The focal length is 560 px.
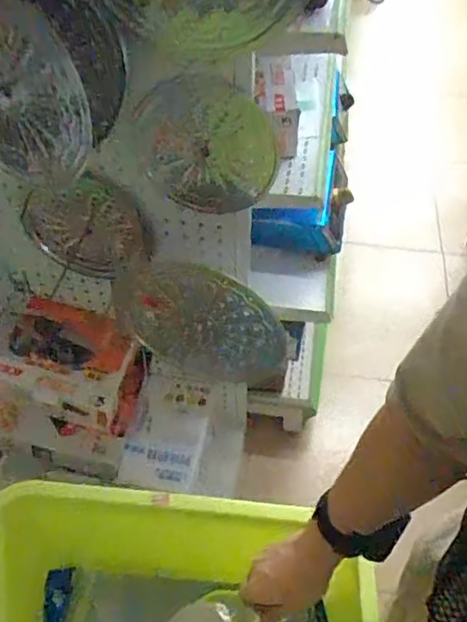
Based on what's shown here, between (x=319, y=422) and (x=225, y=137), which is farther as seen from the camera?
(x=319, y=422)

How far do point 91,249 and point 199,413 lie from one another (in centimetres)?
51.0

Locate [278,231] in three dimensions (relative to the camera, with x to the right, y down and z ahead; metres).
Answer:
(0.102, -0.179, 1.245)

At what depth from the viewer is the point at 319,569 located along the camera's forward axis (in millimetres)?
622

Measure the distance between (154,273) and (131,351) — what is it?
272 millimetres

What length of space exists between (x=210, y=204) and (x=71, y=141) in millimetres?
252

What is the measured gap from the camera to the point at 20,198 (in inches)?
40.33

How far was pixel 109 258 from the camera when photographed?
105.1cm

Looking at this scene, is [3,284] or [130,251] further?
[3,284]

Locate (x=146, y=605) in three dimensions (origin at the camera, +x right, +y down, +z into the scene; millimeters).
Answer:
(-133, 449, 856)

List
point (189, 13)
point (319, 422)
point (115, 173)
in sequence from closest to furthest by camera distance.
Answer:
point (189, 13)
point (115, 173)
point (319, 422)

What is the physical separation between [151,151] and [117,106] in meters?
0.094

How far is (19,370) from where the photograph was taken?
1144mm

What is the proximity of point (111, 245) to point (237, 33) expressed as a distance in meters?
0.446

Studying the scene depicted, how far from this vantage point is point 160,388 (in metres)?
1.320

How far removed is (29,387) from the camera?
1143 millimetres

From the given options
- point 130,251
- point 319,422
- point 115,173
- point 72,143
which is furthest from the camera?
point 319,422

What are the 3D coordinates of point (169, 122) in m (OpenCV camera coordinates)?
(-0.094, -0.276, 0.811)

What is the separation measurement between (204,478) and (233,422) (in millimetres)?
160

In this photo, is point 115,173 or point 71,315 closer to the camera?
point 115,173

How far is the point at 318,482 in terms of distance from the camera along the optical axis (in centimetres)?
157.8

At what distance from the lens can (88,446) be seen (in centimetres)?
118.5

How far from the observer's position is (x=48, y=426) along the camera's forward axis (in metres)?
1.172
